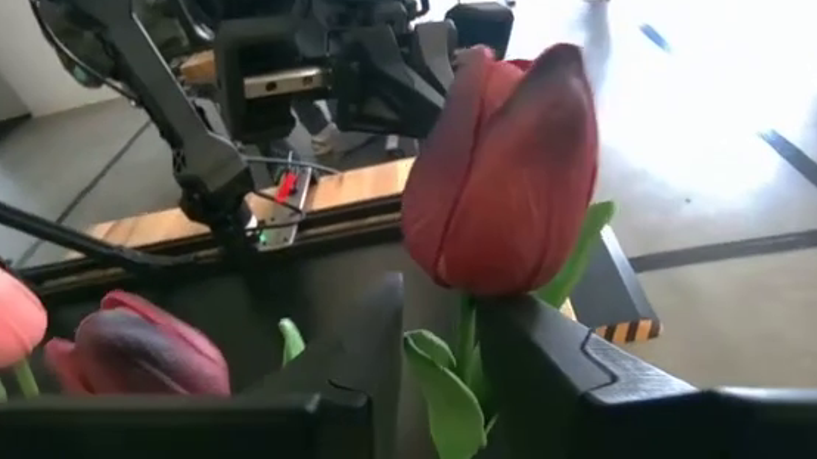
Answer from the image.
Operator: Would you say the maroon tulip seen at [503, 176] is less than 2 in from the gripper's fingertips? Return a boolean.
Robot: true
